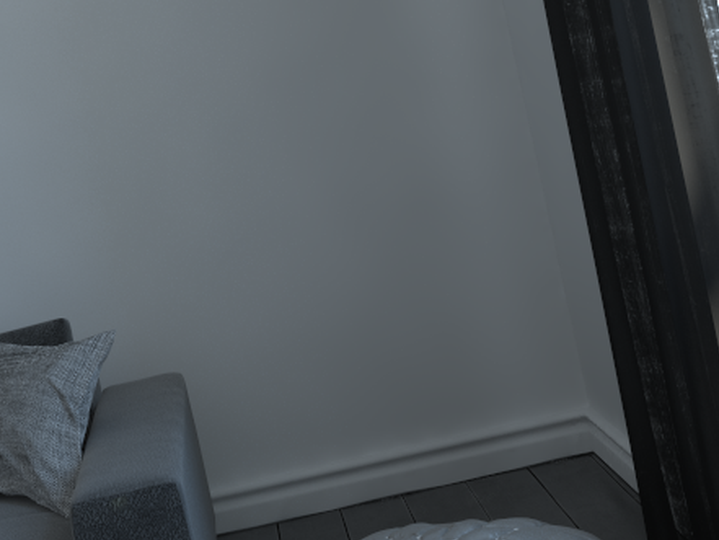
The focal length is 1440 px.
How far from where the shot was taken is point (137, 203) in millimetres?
3874

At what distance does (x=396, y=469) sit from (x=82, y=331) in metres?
0.93

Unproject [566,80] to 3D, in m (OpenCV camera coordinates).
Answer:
(0.39, -0.36, 2.77)

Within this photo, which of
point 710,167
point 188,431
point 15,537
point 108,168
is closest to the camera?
point 710,167

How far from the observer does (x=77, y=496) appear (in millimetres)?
2820

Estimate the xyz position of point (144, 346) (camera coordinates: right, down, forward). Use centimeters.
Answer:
(-59, 21, 393)

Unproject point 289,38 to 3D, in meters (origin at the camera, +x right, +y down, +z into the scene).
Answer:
(-0.19, -0.63, 3.86)

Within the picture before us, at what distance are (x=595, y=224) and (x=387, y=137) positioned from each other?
47.2 inches

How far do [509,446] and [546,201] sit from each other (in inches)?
26.5

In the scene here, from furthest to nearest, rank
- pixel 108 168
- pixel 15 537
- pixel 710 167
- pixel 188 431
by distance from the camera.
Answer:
pixel 108 168 > pixel 188 431 > pixel 15 537 > pixel 710 167

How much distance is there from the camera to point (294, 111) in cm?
389

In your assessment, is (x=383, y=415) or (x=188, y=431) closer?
(x=188, y=431)

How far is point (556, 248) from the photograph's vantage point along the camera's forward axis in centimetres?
402

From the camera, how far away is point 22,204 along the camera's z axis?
12.6 feet

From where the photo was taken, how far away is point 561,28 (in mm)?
2748

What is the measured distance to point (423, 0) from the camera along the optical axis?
3.89 m

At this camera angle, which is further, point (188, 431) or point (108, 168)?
point (108, 168)

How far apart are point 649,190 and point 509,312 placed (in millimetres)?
1585

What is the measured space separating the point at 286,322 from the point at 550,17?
4.83ft

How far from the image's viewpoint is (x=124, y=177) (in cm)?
386

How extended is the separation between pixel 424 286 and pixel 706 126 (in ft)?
6.04

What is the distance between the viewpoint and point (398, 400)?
4.03 metres

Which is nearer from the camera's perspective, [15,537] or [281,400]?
[15,537]
